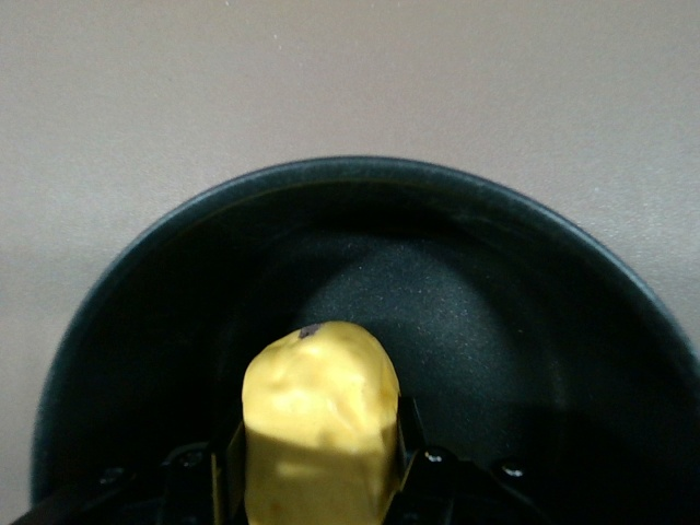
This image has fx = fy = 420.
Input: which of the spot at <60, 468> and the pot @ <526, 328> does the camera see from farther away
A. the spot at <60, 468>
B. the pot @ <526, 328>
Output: B. the pot @ <526, 328>
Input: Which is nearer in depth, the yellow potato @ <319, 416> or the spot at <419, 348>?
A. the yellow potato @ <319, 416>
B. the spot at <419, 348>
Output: A. the yellow potato @ <319, 416>
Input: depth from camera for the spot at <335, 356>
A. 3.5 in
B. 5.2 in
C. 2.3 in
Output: B. 5.2 in
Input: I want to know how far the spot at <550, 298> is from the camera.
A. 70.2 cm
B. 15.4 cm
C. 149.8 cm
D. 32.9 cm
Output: B. 15.4 cm
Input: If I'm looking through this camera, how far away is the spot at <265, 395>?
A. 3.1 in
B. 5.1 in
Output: B. 5.1 in
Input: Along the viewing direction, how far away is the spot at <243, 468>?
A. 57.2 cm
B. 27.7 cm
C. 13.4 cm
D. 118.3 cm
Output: C. 13.4 cm
